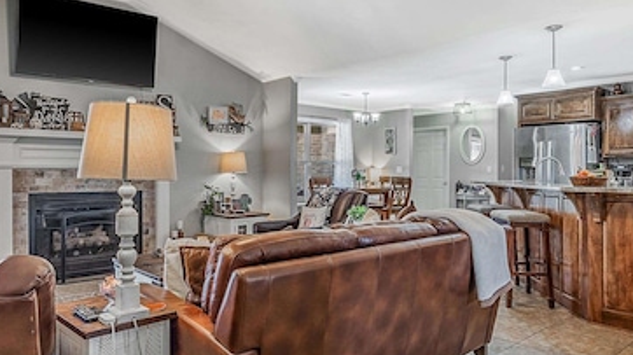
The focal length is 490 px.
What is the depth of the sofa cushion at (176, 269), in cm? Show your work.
Endpoints: (186, 237), (186, 300)
Actual size ≈ 29.3 cm
Apparent size = 300 - 237 = 63 px
Distance from the camera = focal length * actual size / apparent size = 490 * 29.3 / 63 = 227.9 cm
